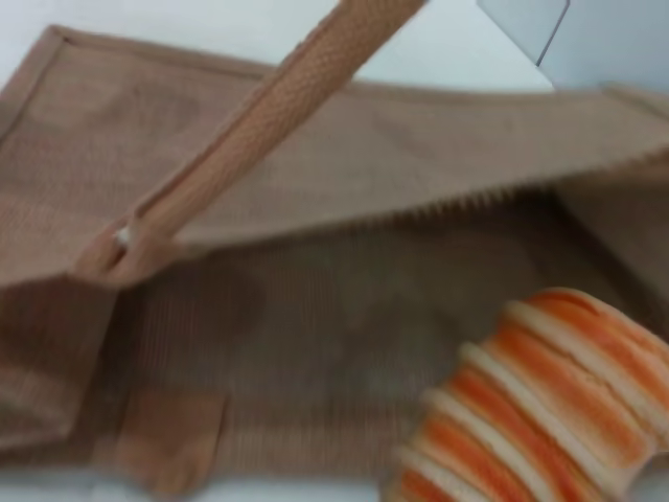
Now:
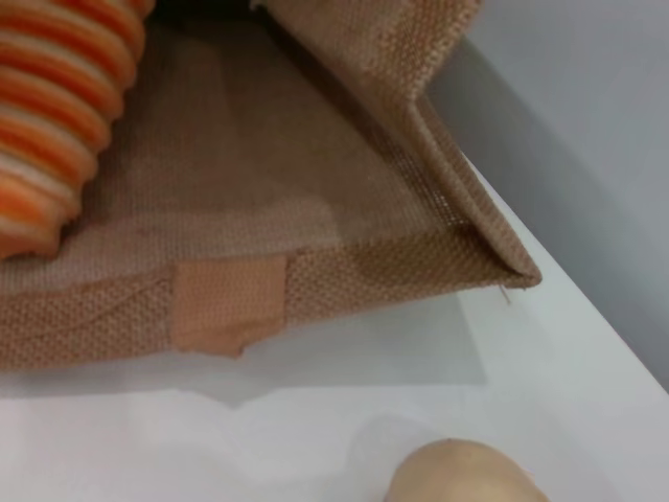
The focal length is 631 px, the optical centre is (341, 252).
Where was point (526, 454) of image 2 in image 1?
out of view
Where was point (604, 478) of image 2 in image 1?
out of view
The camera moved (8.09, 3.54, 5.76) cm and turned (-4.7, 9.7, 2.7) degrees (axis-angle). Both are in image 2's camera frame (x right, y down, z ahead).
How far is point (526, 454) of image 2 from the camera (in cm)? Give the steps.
Match in image 1: out of view, so can't triangulate
Depth by eye: about 21.2 cm
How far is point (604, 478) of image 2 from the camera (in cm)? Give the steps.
Match in image 1: out of view, so can't triangulate
Depth by eye: about 21.5 cm
